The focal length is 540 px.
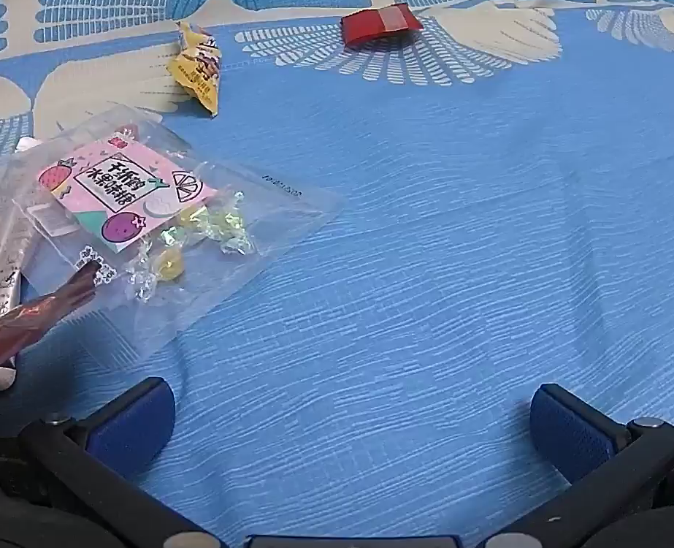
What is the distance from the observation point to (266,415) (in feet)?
0.455

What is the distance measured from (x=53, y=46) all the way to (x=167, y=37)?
0.275ft

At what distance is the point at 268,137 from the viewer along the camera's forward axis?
25.8 centimetres

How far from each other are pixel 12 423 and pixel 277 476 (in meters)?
0.073

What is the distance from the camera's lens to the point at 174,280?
0.177 meters

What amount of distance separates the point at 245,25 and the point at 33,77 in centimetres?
15.9

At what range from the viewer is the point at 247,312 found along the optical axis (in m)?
0.168

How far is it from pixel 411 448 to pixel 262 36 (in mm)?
327

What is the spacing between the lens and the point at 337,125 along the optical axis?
0.266m

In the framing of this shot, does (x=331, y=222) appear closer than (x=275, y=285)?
No

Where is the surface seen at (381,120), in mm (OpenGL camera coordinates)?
(22, 78, -269)

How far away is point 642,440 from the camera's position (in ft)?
0.260

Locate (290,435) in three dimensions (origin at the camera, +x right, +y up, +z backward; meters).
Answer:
(-0.012, -0.041, -0.134)

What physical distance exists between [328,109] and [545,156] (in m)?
0.115

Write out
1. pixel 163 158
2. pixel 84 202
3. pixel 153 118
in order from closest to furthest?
1. pixel 84 202
2. pixel 163 158
3. pixel 153 118

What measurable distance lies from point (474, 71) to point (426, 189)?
147 mm

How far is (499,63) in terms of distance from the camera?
33.2 cm

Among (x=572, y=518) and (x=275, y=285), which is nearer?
(x=572, y=518)

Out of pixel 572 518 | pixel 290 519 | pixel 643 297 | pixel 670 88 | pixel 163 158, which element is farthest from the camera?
pixel 670 88

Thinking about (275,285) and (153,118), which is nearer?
(275,285)

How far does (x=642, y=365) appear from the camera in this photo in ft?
0.473

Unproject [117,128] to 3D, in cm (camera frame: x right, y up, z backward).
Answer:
(-11.8, 7.7, -26.9)

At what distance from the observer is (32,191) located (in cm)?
21.5
